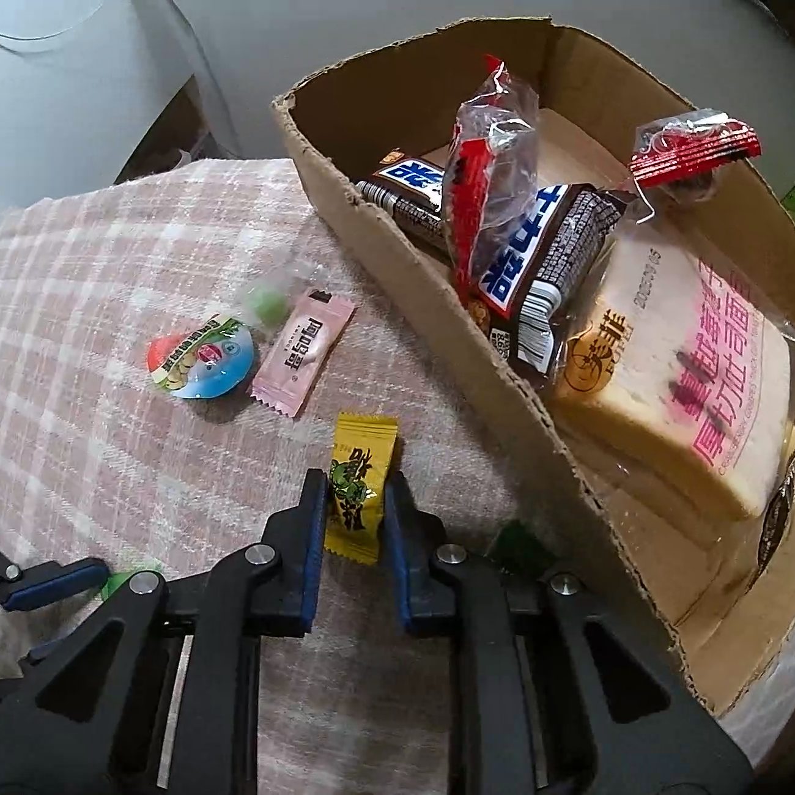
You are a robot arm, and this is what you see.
<question>what length is the pink sachet
No need to be exact. Answer in a sentence.</question>
<answer>Taking its longest dimension, the pink sachet measures about 4 centimetres.</answer>
